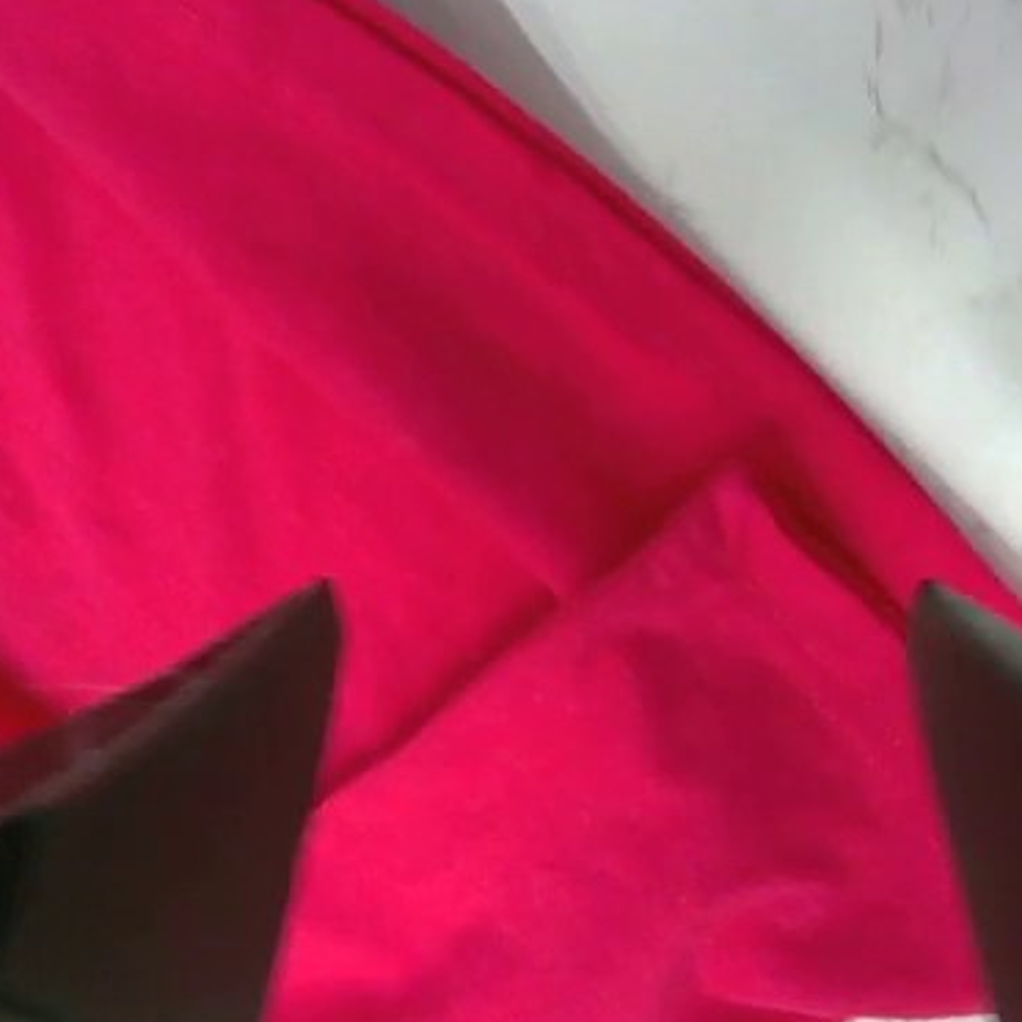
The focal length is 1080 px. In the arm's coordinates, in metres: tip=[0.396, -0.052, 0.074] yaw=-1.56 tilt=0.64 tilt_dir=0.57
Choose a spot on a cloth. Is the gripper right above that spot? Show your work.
Cloth: pixel (136, 359)
Spot straight below the gripper: (732, 491)
Error right in the image ≈ -0.142 m
Error up in the image ≈ 0.013 m
Image right, in the arm's axes = (cos(yaw), sin(yaw)) = (cos(-1.56), sin(-1.56)) = (0.011, -1.000)
Image up, in the arm's axes = (-sin(yaw), cos(yaw)) = (1.000, 0.011)
Move = error right × image right + error up × image up = -0.142 × (0.011, -1.000) + 0.013 × (1.000, 0.011) = (0.011, 0.142) m
New position = tip + move = (0.396, -0.052) + (0.011, 0.142) = (0.407, 0.090) m
Distance to move = √(0.011² + 0.142²) = 0.142 m
Lined up (within 0.02 m)? 0.142 ≥ 0.02, so no
